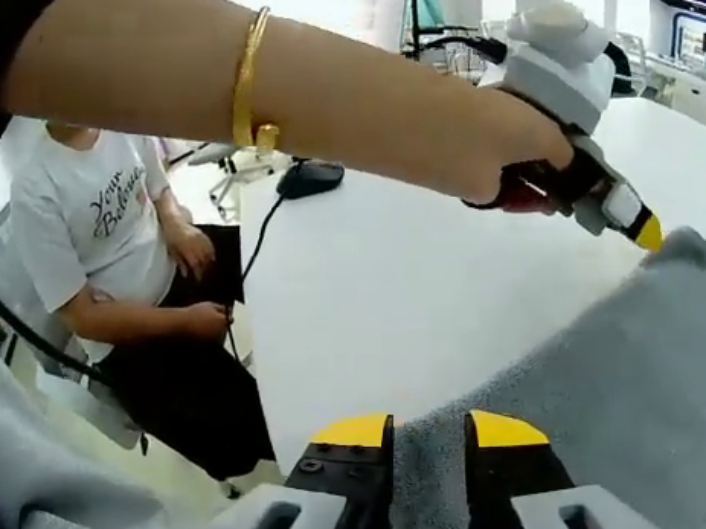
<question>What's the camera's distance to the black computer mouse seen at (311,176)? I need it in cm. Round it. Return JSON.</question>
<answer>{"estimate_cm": 42}</answer>
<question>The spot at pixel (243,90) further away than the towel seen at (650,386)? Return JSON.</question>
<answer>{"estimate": false}</answer>
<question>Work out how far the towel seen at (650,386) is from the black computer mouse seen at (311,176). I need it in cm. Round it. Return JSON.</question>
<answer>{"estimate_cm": 44}</answer>
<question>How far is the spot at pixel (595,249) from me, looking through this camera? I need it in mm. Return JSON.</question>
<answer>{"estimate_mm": 244}</answer>
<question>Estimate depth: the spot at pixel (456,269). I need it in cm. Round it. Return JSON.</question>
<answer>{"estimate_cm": 27}</answer>
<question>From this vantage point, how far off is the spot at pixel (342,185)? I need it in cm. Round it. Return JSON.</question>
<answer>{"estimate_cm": 44}</answer>
